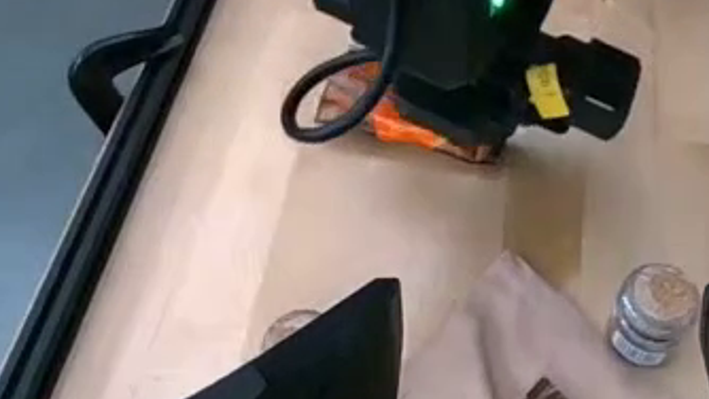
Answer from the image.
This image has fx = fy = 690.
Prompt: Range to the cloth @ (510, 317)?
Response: Approx. 0.380 m.

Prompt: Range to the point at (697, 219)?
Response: Approx. 0.392 m.

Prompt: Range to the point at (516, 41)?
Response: Approx. 0.329 m.

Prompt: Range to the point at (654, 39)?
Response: Approx. 0.474 m.

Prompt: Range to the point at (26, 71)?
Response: Approx. 1.967 m.

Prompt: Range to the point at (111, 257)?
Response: Approx. 0.459 m.

